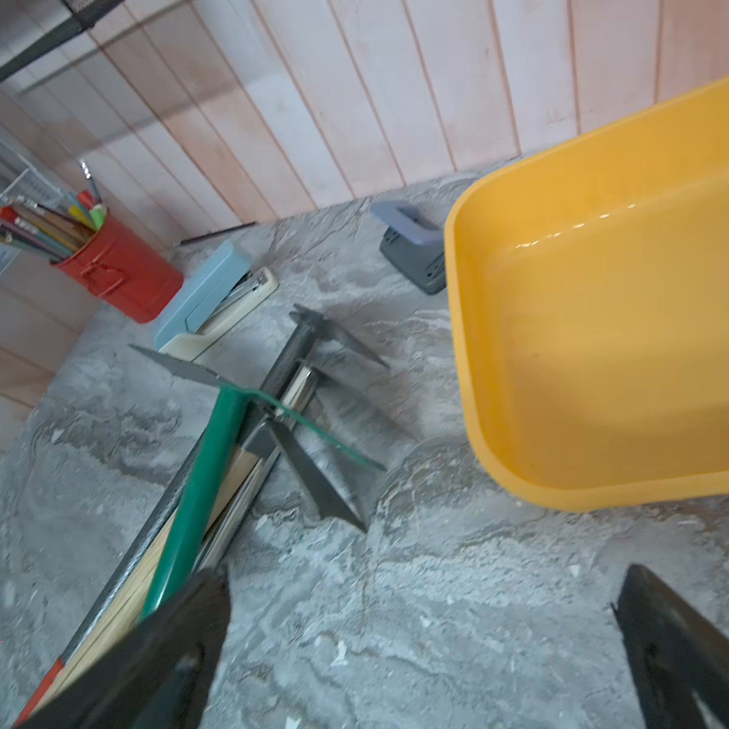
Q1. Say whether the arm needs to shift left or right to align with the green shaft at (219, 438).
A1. left

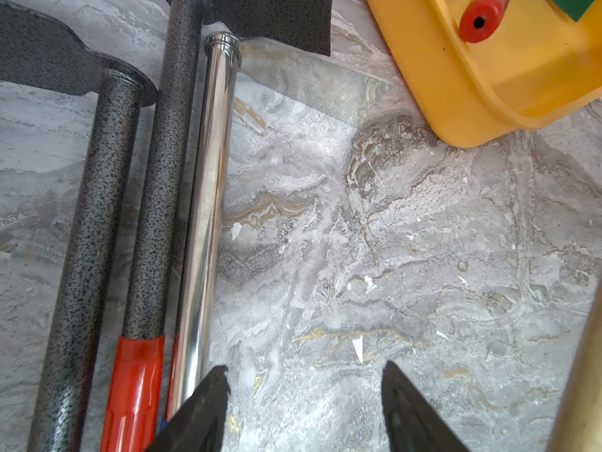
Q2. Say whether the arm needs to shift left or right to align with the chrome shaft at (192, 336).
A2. left

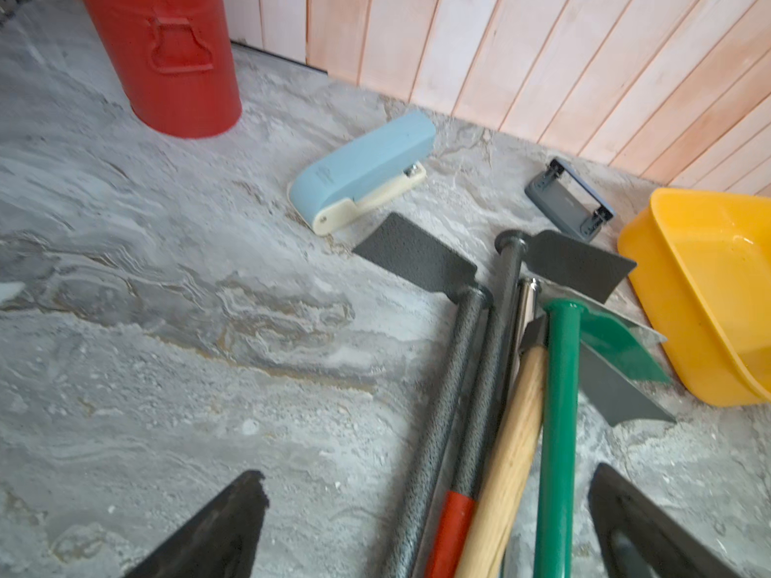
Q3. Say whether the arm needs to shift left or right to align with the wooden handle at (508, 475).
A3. right

